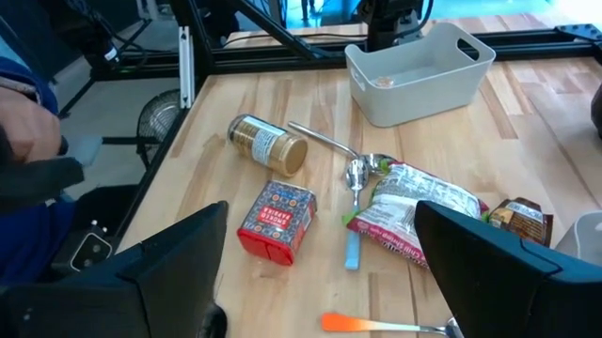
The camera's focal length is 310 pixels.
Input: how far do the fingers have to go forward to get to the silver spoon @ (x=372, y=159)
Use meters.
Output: Still 0.301 m.
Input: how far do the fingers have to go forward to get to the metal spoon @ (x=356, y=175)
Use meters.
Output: Still 0.289 m.
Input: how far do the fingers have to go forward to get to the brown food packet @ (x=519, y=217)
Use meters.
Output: Still 0.182 m.
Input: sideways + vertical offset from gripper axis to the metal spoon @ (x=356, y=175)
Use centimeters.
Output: Go 6.6 cm right and 10.1 cm down.
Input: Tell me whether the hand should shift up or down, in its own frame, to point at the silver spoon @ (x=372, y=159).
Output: Shift down.
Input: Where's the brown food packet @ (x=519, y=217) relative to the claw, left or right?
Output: Should be right.
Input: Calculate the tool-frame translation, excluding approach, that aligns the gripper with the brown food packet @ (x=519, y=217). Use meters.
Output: It's 0.220 m right and 0.105 m down.
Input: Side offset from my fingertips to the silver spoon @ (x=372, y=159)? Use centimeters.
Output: Estimate: 9.0 cm right.
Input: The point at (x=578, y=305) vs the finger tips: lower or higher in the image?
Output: In the image, the point at (x=578, y=305) appears lower than the finger tips.
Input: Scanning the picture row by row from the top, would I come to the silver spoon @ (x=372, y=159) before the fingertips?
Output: Yes.
